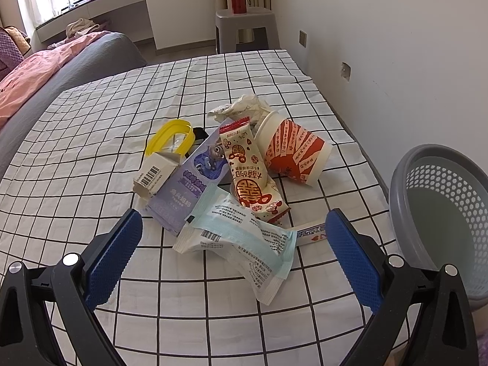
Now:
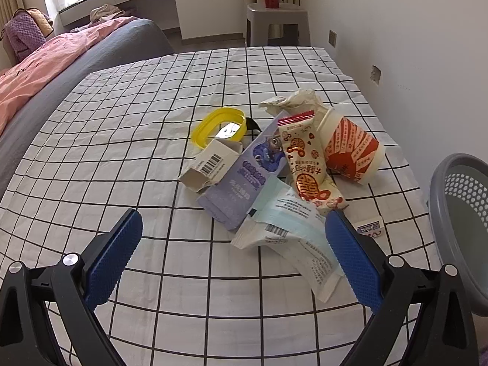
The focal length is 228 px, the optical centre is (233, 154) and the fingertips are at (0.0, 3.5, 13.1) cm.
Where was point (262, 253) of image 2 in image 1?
[207, 257]
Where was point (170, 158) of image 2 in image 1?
[128, 171]
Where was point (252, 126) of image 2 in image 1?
[200, 136]
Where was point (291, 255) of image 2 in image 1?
[232, 259]
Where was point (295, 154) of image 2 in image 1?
[236, 161]
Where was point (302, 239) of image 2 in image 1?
[234, 243]
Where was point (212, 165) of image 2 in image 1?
[151, 177]
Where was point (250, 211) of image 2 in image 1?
[188, 218]
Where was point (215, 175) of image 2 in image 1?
[153, 186]
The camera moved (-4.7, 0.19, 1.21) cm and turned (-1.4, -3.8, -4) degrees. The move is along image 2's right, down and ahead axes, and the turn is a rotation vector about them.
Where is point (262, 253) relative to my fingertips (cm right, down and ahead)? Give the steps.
Match in image 1: (207, 257)
Lens distortion: too large to triangulate
Depth by eye ≈ 20.2 cm
Right of the camera ≈ 2.7 cm
Down from the camera ≈ 9.6 cm
From the fingertips = (right, down, depth) − fingertips = (2.7, 9.6, 20.2) − (0.0, 3.5, 13.1) = (2.7, 6.1, 7.1) cm
If I closed now, would that point be between the fingertips? no
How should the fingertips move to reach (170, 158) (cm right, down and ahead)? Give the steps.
Match in image 1: (128, 171)
Lens distortion: too large to triangulate
Depth by eye ≈ 30.1 cm
Right of the camera ≈ -8.6 cm
Down from the camera ≈ 0.6 cm
From the fingertips = (right, down, depth) − fingertips = (-8.6, 0.6, 30.1) − (0.0, 3.5, 13.1) = (-8.6, -2.9, 17.0) cm
If I closed now, would that point be between the fingertips? no
